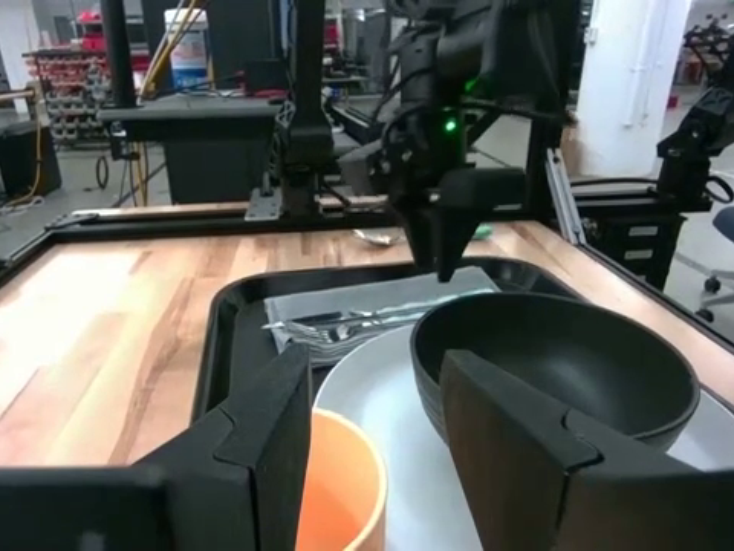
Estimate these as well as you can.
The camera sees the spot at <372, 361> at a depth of 0.388 metres.
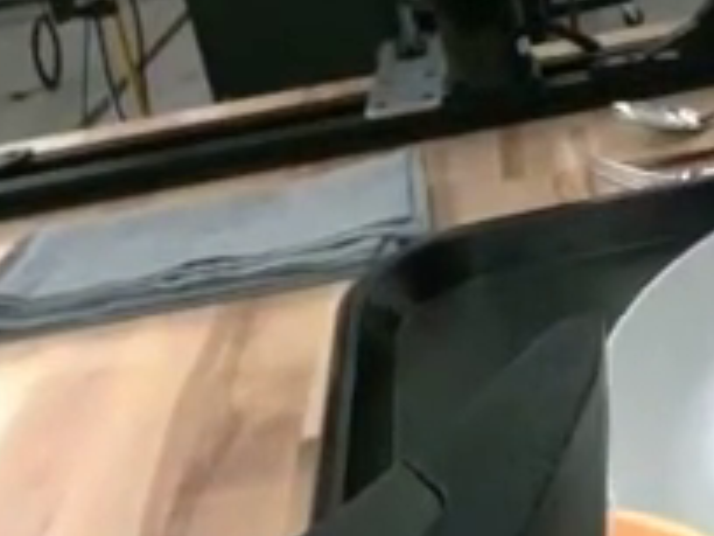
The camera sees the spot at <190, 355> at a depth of 0.568 metres.
